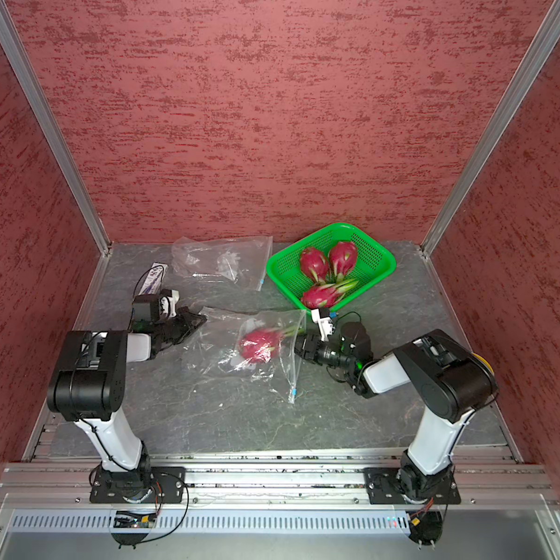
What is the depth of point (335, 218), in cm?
116.3
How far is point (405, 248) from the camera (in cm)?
124.0
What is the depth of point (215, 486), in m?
0.766
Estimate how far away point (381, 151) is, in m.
0.977
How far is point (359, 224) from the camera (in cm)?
118.2
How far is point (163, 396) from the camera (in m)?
0.887
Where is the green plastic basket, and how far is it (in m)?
(375, 262), 1.130 m
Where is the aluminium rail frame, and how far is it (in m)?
(242, 479), 0.772 m
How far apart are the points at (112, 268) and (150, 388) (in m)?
0.471
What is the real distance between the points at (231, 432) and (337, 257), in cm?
62.2
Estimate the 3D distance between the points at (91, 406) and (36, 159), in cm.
71.3
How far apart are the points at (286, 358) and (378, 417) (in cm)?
27.8
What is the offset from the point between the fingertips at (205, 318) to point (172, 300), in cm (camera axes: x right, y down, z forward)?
-8.4, -5.6, -4.0
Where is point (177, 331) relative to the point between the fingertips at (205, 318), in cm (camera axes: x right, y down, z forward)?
-5.9, 1.9, -10.2
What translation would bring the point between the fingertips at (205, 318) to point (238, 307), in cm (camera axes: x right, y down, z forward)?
9.2, -2.4, 9.3
